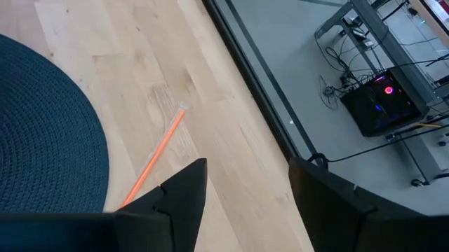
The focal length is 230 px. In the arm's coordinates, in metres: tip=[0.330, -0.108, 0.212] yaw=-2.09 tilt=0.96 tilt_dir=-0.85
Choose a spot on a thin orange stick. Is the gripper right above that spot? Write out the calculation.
Thin orange stick: pixel (181, 111)
Where the gripper would land: (160, 221)
Offset right in the image ≈ 0.008 m
Offset up in the image ≈ 0.163 m
Image right, in the arm's axes = (cos(yaw), sin(yaw)) = (cos(-2.09), sin(-2.09)) = (-0.496, -0.868)
Image up, in the arm's axes = (-sin(yaw), cos(yaw)) = (0.868, -0.496)
Move = offset right × image right + offset up × image up = 0.008 × (-0.496, -0.868) + 0.163 × (0.868, -0.496) = (0.138, -0.088) m
Target = tip + move = (0.330, -0.108) + (0.138, -0.088) = (0.468, -0.196) m
Length of the move = √(0.138² + (-0.088)²) = 0.164 m
Lined up (within 0.02 m)? 0.164 ≥ 0.02, so no
